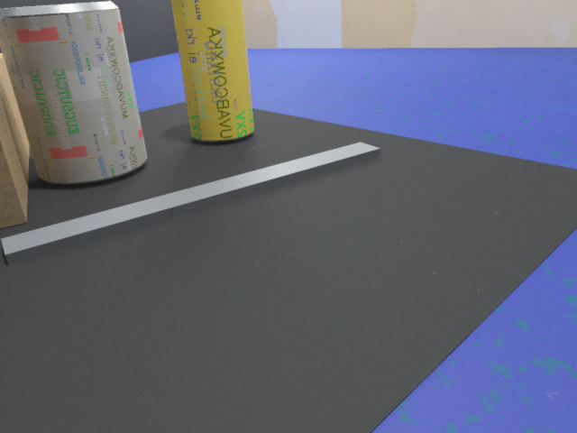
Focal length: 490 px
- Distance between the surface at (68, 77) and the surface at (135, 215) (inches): 3.9
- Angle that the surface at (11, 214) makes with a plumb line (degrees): 0
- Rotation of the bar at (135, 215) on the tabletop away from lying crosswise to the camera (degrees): 33
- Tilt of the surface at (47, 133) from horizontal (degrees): 90
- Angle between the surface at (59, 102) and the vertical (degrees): 0
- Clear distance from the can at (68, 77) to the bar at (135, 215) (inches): 2.2
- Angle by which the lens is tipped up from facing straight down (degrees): 65
